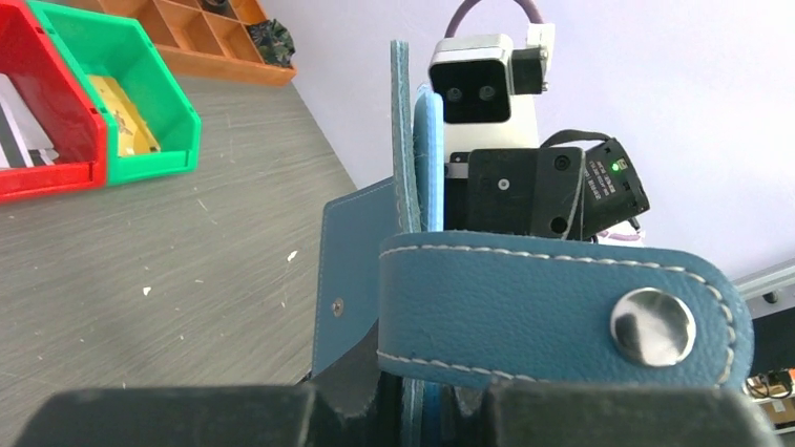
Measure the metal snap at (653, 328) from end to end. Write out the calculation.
Actual size: about 1.0 cm
Edges: (653, 288), (653, 366)
Size in the image = 366 - 288 = 78 px
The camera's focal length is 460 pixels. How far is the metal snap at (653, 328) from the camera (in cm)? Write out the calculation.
Depth = focal length * actual size / size in the image = 460 * 1.0 / 78 = 5.9 cm
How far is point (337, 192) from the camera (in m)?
0.88
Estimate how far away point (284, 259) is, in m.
0.68
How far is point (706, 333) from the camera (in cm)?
5.8
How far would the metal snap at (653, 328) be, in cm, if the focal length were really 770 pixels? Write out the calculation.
Depth = focal length * actual size / size in the image = 770 * 1.0 / 78 = 9.9 cm
